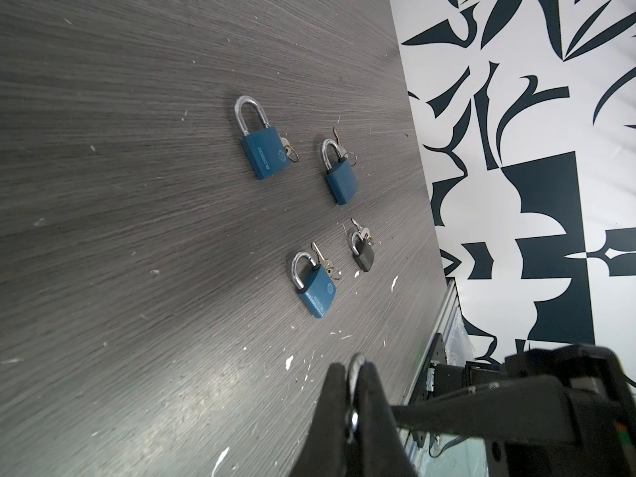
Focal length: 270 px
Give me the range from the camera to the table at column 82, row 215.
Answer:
About 15.3 centimetres
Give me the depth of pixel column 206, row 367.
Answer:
About 19.3 centimetres
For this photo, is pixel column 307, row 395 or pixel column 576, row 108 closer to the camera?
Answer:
Pixel column 307, row 395
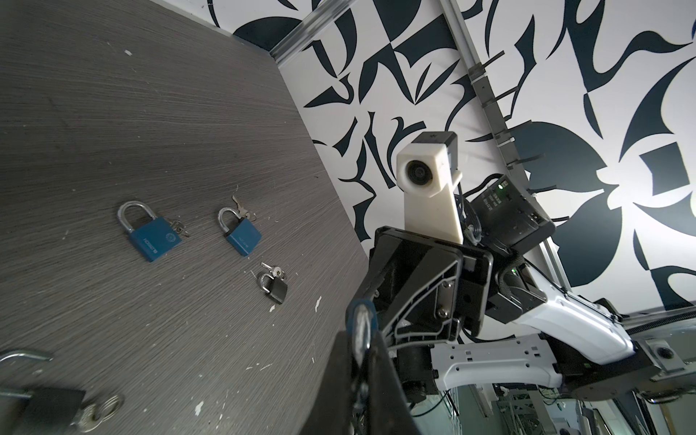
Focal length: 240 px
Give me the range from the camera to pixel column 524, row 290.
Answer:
About 27.6 centimetres
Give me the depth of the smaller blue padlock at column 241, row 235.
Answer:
About 35.9 centimetres
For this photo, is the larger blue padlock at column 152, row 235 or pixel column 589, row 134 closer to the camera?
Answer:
The larger blue padlock at column 152, row 235
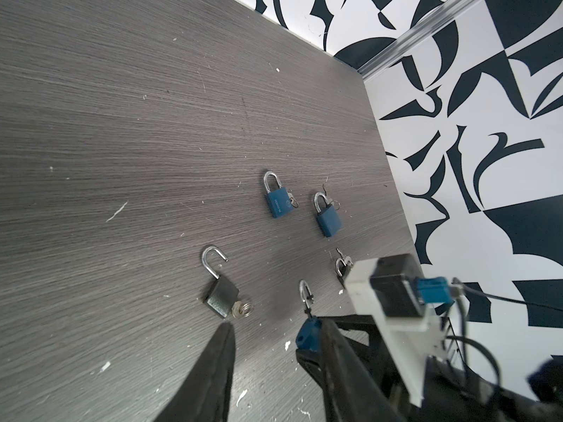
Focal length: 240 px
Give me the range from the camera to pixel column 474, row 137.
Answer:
About 60.5 centimetres
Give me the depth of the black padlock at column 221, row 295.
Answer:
About 24.9 centimetres
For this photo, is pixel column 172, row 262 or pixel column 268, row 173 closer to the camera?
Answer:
Pixel column 172, row 262
